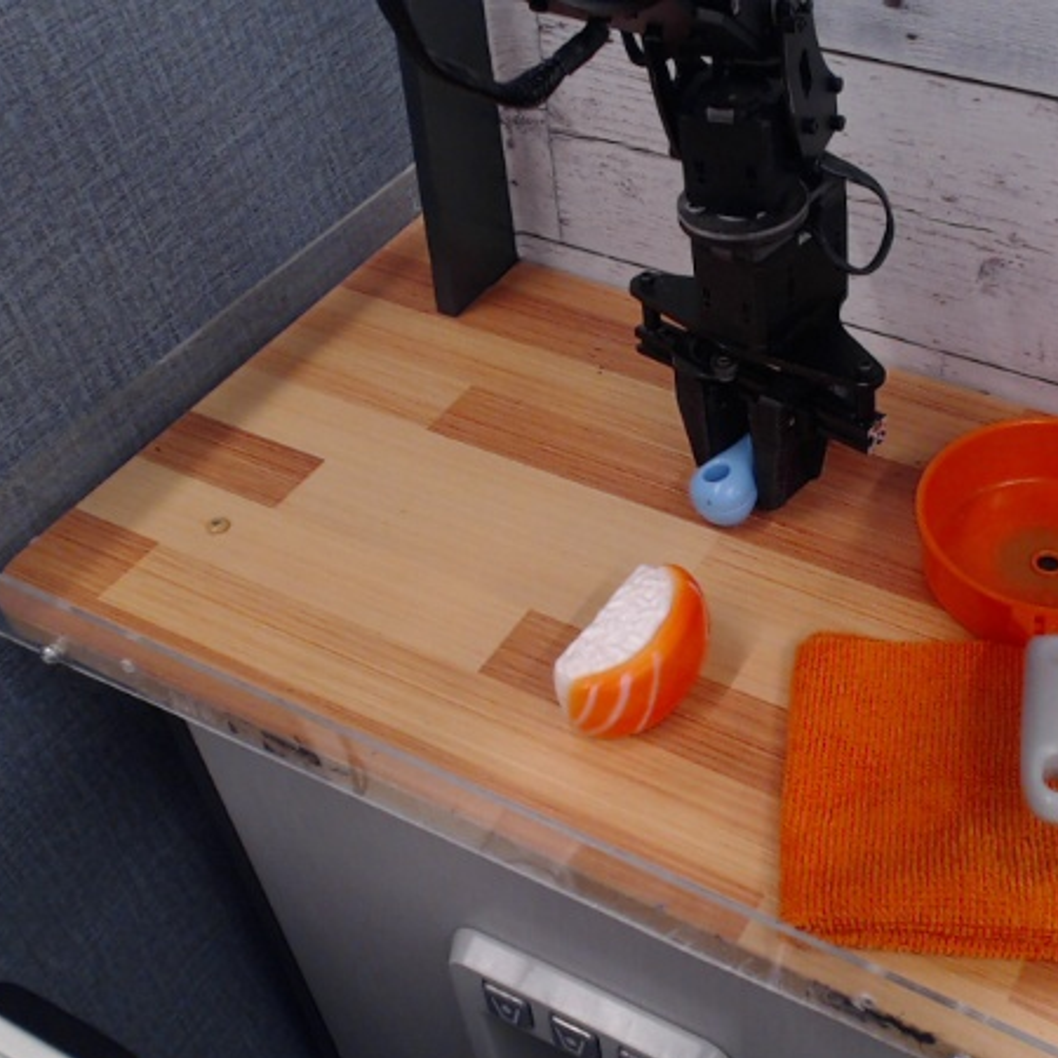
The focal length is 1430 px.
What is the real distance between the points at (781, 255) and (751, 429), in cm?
9.2
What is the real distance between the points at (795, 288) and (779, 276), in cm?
1.2
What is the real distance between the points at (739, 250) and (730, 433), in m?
0.091
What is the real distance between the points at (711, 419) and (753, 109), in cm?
12.1
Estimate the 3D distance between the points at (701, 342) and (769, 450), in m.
0.044
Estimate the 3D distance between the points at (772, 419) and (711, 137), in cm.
9.5
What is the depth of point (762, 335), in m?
0.451
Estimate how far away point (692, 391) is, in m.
0.486
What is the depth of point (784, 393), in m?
0.462
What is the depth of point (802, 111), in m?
0.404
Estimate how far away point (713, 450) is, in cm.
50.5
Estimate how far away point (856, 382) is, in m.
0.440
